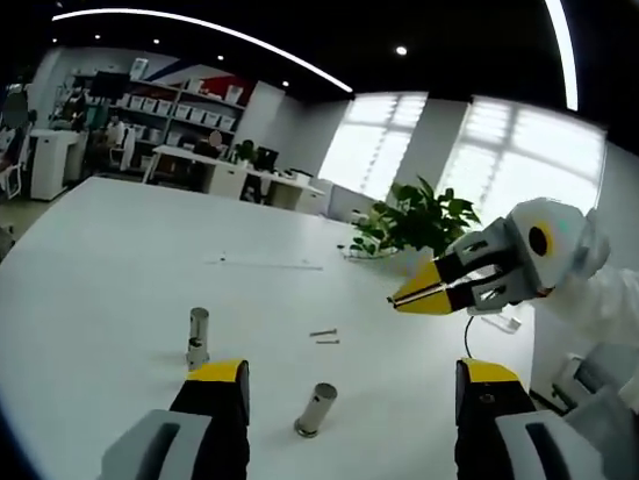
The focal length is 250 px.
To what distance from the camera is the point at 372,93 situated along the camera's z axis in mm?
3613

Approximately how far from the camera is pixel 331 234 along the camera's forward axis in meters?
1.044

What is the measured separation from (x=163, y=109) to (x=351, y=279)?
16.854 ft

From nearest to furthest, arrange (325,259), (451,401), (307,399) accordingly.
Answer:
(307,399) → (451,401) → (325,259)

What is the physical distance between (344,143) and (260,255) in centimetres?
384.3

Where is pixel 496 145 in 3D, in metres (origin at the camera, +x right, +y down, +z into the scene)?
(1.855, -1.063, 2.001)

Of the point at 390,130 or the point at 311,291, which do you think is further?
the point at 390,130

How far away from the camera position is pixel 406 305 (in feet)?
0.625

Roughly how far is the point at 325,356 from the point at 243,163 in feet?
10.660

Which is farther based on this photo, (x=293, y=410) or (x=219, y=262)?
(x=219, y=262)

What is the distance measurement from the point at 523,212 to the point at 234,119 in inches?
212.07

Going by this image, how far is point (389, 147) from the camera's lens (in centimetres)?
321.9

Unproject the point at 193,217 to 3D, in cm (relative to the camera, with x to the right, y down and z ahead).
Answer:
(-36.1, -6.7, 63.5)

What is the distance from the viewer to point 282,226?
891 millimetres

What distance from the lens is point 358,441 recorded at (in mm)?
184

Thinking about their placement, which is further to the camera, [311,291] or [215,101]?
[215,101]

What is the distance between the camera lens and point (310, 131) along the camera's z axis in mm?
4809

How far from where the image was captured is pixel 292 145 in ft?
17.280

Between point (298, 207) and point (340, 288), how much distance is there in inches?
109.00

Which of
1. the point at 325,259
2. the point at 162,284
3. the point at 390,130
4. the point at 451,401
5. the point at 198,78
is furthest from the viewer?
the point at 198,78

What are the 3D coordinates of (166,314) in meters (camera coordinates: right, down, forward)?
(-0.202, 0.091, 0.266)

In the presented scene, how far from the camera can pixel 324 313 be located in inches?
16.54

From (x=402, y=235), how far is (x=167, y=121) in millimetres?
4951
